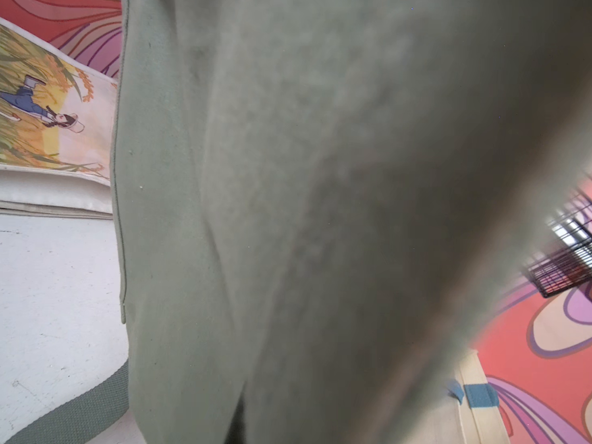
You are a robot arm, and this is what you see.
The printed cloth tote at (x=5, y=106) appears at a camera distance of 13 in.
The desk at (x=5, y=316) appears at a camera distance of 10 in.
The spot at (x=101, y=87) appears at a camera distance of 20 in.
The spot at (x=467, y=381) appears at a camera distance of 18 in.
The spot at (x=106, y=86) appears at a camera distance of 20 in.
The spot at (x=581, y=182) appears at a camera distance of 2 in.
